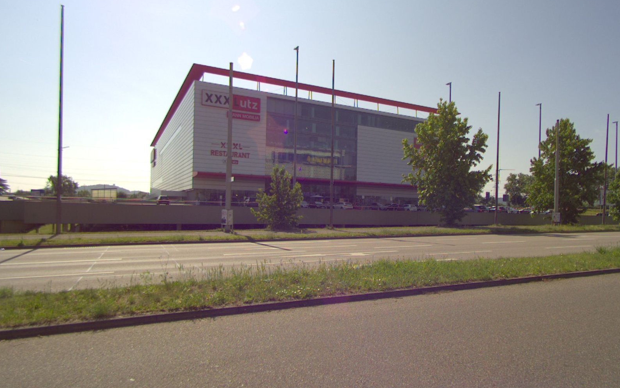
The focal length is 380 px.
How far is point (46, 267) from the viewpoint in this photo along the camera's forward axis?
929 cm

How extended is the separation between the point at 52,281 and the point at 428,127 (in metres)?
29.5

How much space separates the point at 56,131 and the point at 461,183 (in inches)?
1094

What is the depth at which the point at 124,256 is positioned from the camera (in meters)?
12.0

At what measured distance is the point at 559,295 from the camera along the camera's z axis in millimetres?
6160

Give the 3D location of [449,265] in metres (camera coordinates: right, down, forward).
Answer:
(2.88, 1.43, 7.84)

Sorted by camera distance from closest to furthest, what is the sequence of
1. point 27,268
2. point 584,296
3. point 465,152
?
point 584,296
point 27,268
point 465,152

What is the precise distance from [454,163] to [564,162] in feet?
47.0

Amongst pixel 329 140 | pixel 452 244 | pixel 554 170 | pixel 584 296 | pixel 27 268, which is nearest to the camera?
pixel 584 296

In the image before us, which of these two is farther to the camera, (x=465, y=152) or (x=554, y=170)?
(x=554, y=170)

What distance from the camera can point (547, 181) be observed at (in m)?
39.3

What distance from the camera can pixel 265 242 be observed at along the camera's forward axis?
16657 mm

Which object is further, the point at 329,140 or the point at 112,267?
the point at 329,140

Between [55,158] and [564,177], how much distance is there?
141 feet

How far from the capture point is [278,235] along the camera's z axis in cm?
1960

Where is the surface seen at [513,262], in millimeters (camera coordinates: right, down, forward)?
(4494, 1452, 8353)

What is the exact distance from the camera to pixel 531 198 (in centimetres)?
4191

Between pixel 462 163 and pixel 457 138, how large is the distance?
3.10 meters

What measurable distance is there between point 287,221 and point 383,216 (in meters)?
12.6

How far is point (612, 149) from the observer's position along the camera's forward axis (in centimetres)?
5436

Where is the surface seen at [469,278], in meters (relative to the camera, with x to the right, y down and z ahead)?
(2.88, 1.47, 6.86)

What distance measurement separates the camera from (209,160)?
80.4m

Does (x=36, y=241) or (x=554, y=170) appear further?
(x=554, y=170)
